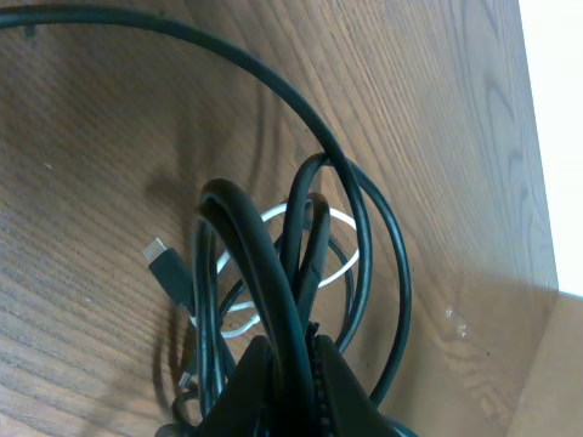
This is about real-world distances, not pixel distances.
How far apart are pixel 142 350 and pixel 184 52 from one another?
5.51 inches

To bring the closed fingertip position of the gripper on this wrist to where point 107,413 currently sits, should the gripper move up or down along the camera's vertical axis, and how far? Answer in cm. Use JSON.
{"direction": "down", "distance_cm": 5.7}

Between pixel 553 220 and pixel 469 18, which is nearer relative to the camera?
pixel 469 18

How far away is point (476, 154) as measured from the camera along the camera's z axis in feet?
1.400

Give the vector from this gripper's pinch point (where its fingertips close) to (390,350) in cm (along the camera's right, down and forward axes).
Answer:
(9.4, 9.0, 27.3)

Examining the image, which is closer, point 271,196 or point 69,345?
point 69,345

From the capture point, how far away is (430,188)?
1.199 ft

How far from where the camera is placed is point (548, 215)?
70.8cm

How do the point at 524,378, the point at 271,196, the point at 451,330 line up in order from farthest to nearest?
the point at 524,378 > the point at 451,330 > the point at 271,196

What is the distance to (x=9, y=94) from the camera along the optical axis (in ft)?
0.440

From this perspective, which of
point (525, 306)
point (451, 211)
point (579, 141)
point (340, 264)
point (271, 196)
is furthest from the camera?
point (525, 306)

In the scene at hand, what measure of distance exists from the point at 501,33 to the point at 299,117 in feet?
1.031

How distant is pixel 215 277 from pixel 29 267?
75 mm

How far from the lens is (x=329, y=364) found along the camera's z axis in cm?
7.7

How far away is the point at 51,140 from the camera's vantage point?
146 millimetres

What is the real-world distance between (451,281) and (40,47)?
0.427 metres

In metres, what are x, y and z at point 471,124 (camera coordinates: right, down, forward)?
(0.186, -0.097, 0.404)

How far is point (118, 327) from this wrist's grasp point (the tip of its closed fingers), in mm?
114

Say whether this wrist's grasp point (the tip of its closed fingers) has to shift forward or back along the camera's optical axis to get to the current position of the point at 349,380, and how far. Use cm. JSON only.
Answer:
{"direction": "back", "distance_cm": 2.4}

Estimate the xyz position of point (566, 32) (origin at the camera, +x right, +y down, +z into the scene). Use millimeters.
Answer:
(308, -209, 436)

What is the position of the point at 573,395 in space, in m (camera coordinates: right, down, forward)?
(0.573, 0.359, 0.789)

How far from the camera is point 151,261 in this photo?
18.3 centimetres

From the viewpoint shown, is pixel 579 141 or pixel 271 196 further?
pixel 579 141

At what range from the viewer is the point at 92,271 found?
165 mm

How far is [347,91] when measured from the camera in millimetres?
258

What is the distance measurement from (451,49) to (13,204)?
346 millimetres

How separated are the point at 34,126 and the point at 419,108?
27.6 centimetres
